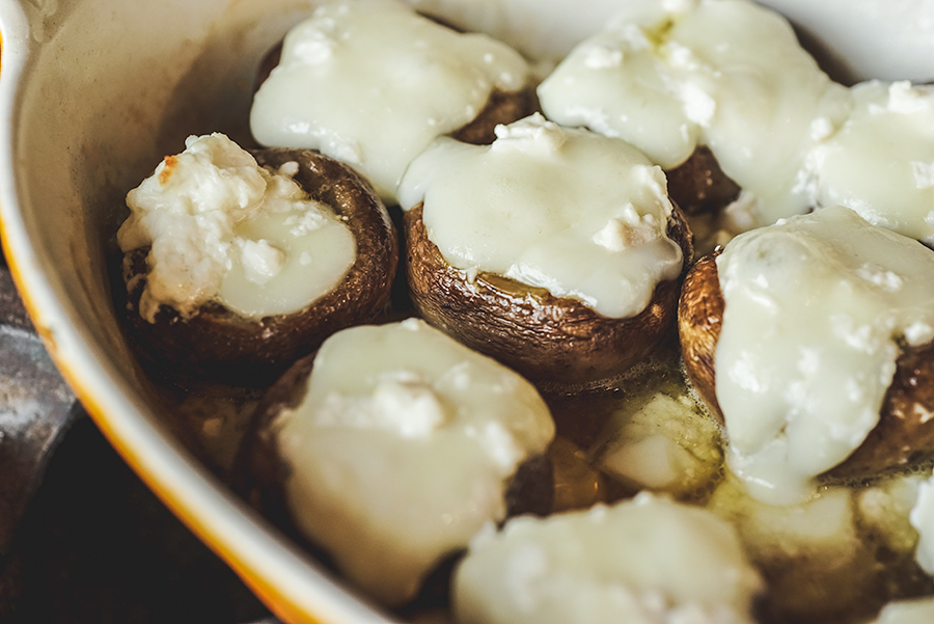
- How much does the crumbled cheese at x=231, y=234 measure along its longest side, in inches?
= 1.6
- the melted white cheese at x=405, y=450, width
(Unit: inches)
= 1.4
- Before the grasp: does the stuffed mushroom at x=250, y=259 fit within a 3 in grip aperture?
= Yes
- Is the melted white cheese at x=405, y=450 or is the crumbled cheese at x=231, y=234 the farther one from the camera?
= crumbled cheese
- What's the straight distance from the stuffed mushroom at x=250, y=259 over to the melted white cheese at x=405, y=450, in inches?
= 1.9
